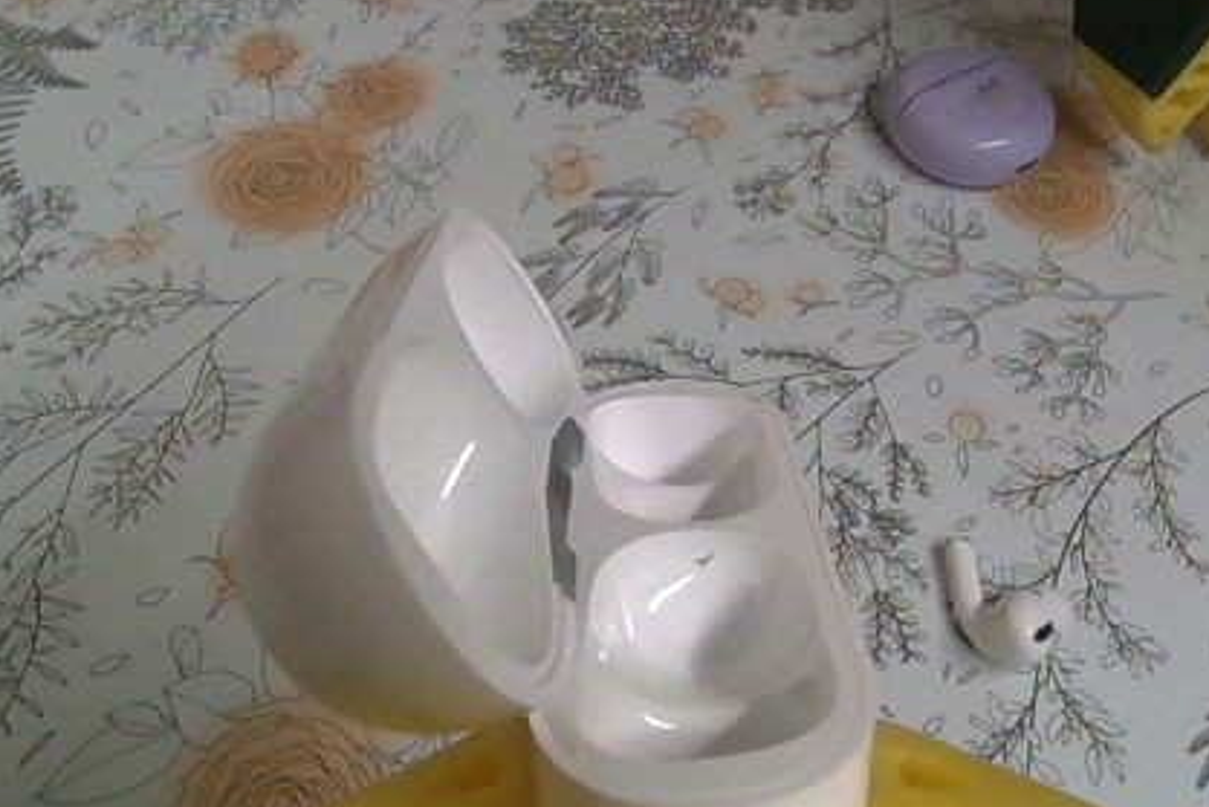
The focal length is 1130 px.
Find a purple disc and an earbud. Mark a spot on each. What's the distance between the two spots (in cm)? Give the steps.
Purple disc: at (970, 114), depth: about 32.3 cm
Earbud: at (1007, 620), depth: about 22.9 cm
Difference in the image plane: about 12.6 cm
Depth difference = 32.3 - 22.9 = 9.4 cm
Straight-line distance = sqrt(difference in the image plane^2 + depth difference^2) = sqrt(12.6^2 + 9.4^2) = 15.7 cm
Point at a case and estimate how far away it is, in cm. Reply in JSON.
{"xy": [701, 689], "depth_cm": 7.2}
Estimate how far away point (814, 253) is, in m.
0.310
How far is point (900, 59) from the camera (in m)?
0.368
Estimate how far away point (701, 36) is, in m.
0.367
